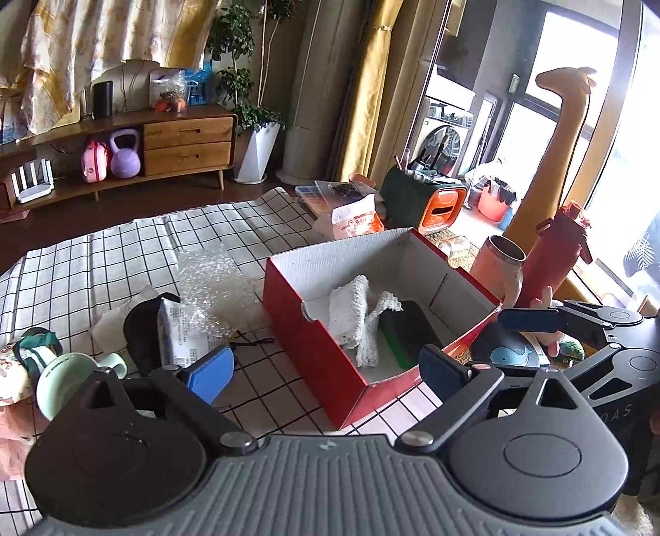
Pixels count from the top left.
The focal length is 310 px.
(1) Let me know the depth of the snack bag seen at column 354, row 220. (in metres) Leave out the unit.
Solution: 0.552
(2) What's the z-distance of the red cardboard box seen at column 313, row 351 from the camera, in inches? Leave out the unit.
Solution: 12.9
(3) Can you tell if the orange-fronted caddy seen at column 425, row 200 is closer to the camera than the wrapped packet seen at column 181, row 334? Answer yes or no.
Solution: no
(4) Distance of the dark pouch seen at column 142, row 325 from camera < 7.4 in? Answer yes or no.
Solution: no
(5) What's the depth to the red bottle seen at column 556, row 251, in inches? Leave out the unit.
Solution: 18.7
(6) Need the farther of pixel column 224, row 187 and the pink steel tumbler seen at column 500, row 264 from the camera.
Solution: pixel column 224, row 187
